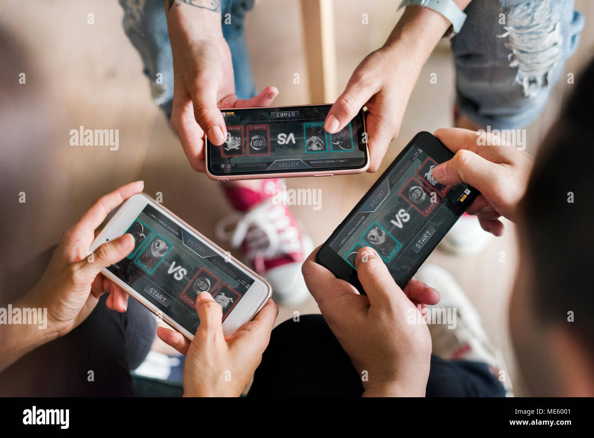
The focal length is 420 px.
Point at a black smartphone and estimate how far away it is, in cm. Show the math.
Location: (399, 215)
Opposite edges: (338, 277), (453, 154)
Span in the image = √((453 − 338)² + (277 − 154)²) = 168 px
Physical span ≈ 14.8 cm
Depth = focal length × physical span ÷ span in the image = 420 × 14.8 ÷ 168 = 37.0 cm
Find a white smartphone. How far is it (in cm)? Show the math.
Location: (180, 268)
Opposite edges: (107, 224), (255, 315)
Span in the image = √((255 − 107)² + (315 − 224)²) = 174 px
Physical span ≈ 15.4 cm
Depth = focal length × physical span ÷ span in the image = 420 × 15.4 ÷ 174 = 37.2 cm
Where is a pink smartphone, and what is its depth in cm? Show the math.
Location: (286, 145)
Opposite edges: (207, 148), (367, 142)
Span in the image = √((367 − 207)² + (148 − 142)²) = 160 px
Physical span ≈ 14.6 cm
Depth = focal length × physical span ÷ span in the image = 420 × 14.6 ÷ 160 = 38.3 cm
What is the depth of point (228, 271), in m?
0.38
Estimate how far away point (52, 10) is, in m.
0.49
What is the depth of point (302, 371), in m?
0.37
